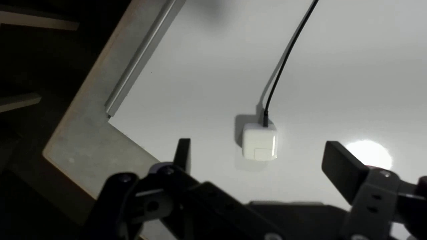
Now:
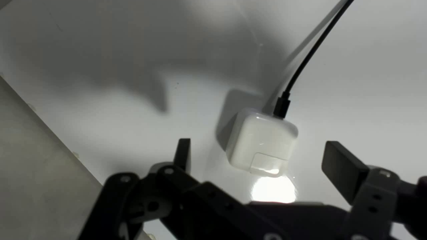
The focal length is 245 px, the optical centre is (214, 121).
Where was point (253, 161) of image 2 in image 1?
[255, 154]
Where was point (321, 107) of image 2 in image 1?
[293, 111]
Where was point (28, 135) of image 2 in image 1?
[145, 160]
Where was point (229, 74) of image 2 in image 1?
[233, 107]
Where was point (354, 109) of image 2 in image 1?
[316, 107]
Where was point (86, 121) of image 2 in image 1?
[169, 148]
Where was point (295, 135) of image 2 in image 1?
[276, 134]
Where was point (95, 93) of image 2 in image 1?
[169, 134]
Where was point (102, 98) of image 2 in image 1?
[173, 135]
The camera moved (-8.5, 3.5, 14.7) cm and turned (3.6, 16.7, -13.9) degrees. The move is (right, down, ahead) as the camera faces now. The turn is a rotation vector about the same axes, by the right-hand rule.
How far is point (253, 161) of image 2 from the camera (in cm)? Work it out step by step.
Match in image 1: (255, 154)
Lens distortion: small
With the camera's turn undone = (255, 154) rotated by (-3.6, -16.7, 13.9) degrees = (173, 170)
Parallax in x = 173 - 253 = -80 px
Pixels from centre = 173 - 214 = -41 px
Depth = (focal length * move right - pixels from centre * move ahead) / parallax = (245 * (-8.5) - (-41) * 14.7) / (-80) = (-2082.5 - (-602.7)) / (-80) = -1479.8 / (-80) = 18.5 cm
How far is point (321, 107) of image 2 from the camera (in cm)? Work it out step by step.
Match in image 1: (293, 111)
Lens distortion: small
With the camera's turn undone = (293, 111) rotated by (-3.6, -16.7, 13.9) degrees = (218, 136)
Parallax in x = 218 - 321 = -103 px
Pixels from centre = 218 - 214 = 4 px
Depth = (focal length * move right - pixels from centre * move ahead) / parallax = (245 * (-8.5) - 4 * 14.7) / (-103) = (-2082.5 - 58.8) / (-103) = -2141.3 / (-103) = 20.8 cm
